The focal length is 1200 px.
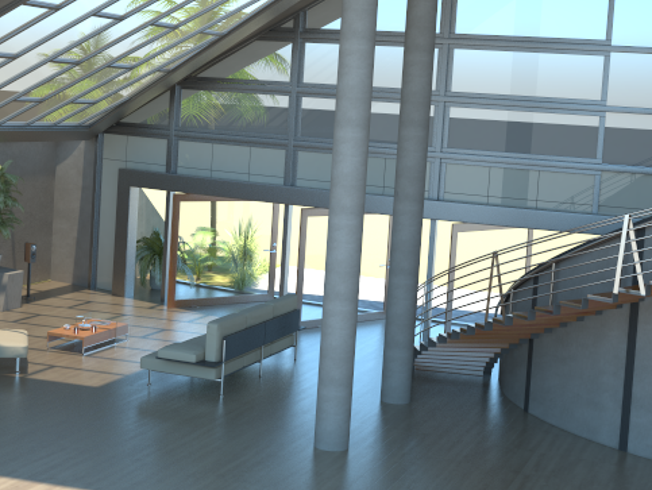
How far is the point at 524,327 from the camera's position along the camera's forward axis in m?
13.9

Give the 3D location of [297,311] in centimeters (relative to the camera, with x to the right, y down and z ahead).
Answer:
(-40, 93, 1705)

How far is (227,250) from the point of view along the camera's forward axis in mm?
21162

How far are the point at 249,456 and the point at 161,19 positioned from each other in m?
6.93

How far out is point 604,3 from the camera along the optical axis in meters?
17.7

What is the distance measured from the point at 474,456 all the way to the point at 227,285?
29.6ft

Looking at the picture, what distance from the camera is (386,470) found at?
12382 millimetres

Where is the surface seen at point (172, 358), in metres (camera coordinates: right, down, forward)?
(-1.89, 1.39, 14.79)

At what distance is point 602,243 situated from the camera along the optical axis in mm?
13764

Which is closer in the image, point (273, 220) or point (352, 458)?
point (352, 458)

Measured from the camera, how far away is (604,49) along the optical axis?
17.7m

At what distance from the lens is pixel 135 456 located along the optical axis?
1228 centimetres

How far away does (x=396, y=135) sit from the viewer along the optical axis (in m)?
18.9

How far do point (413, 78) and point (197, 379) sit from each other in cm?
479

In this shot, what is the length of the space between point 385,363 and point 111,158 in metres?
8.58

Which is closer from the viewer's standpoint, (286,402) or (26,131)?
(286,402)

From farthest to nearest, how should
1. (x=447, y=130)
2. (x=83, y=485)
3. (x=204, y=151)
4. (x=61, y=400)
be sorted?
(x=204, y=151) > (x=447, y=130) > (x=61, y=400) > (x=83, y=485)

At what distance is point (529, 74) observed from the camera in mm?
18117

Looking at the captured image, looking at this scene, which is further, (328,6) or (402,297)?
(328,6)

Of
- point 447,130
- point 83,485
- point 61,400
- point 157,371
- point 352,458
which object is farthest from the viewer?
point 447,130

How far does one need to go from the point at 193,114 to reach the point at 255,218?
7.33ft

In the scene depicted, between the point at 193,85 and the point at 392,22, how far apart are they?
150 inches

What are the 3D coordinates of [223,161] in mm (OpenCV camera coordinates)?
(-1749, -1428, 20344)
